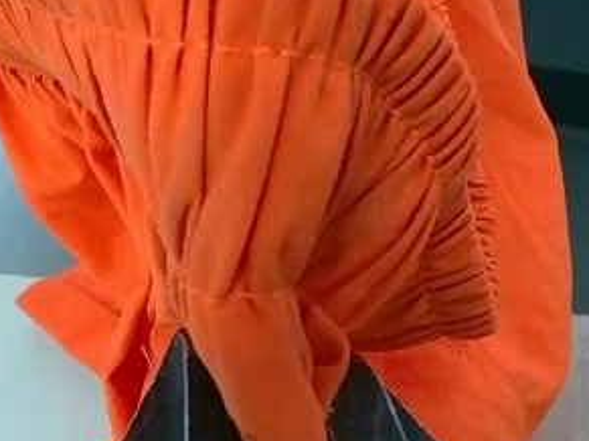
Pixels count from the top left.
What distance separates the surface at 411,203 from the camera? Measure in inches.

~2.9 inches.

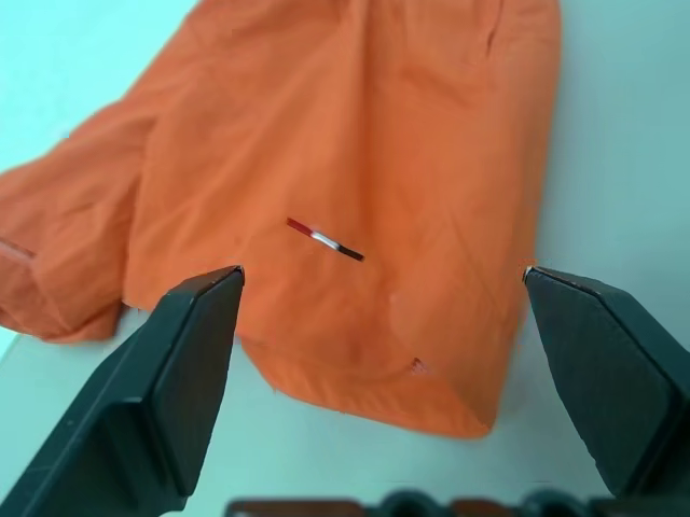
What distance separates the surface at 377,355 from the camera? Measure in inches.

~6.0 inches.

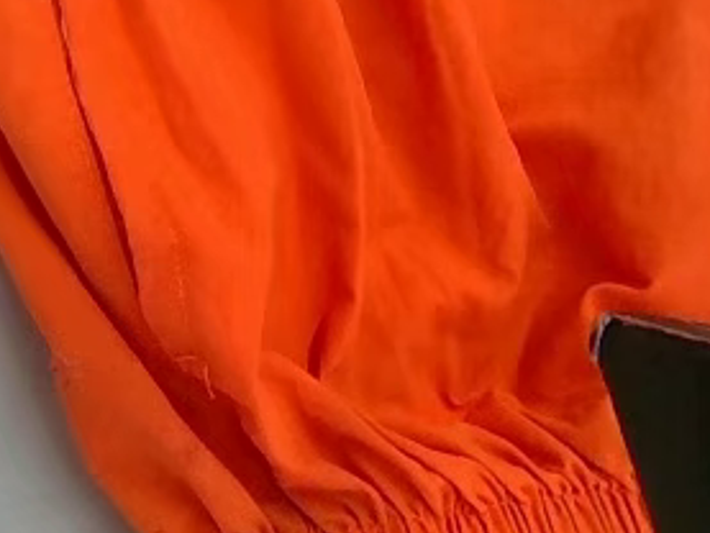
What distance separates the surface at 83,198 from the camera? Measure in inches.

~5.6 inches.

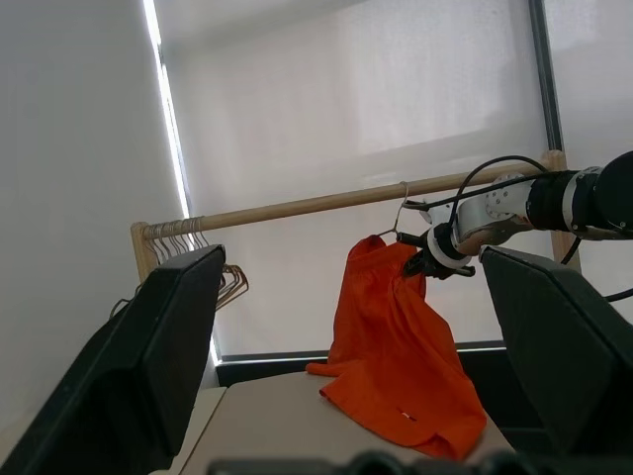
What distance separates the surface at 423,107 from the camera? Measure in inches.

~46.0 inches.

